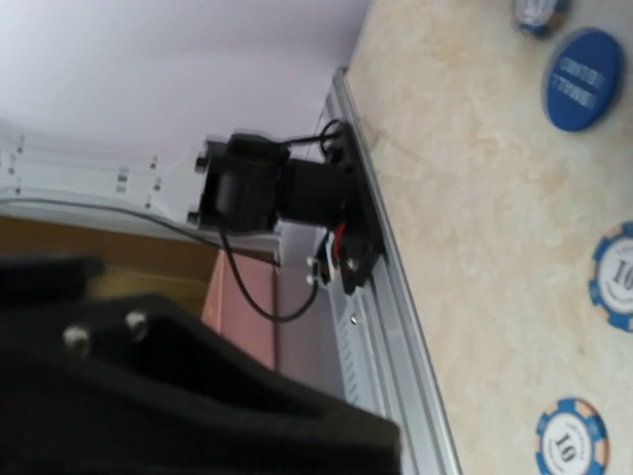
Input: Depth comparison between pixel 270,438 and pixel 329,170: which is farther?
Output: Pixel 329,170 is further away.
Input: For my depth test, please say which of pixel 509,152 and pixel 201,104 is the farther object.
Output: Pixel 201,104 sits farther back.
